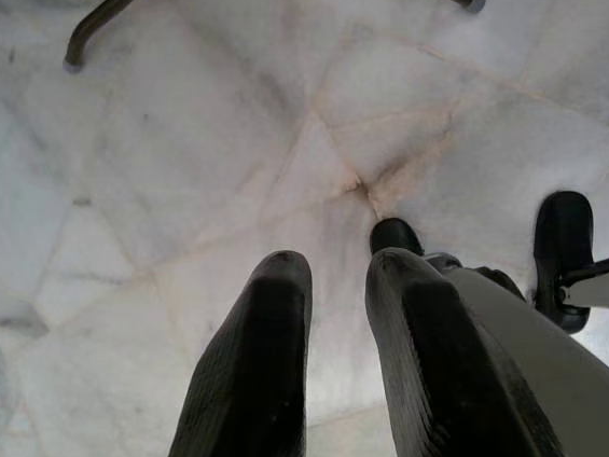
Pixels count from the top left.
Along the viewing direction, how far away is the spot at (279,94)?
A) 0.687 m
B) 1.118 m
A
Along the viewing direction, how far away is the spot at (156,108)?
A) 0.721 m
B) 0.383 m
A
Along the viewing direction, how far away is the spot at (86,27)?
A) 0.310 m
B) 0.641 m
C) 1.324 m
B
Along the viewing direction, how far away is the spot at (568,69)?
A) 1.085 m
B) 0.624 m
B
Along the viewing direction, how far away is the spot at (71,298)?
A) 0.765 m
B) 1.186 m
A
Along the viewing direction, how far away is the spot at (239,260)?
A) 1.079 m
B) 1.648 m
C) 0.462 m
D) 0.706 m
D
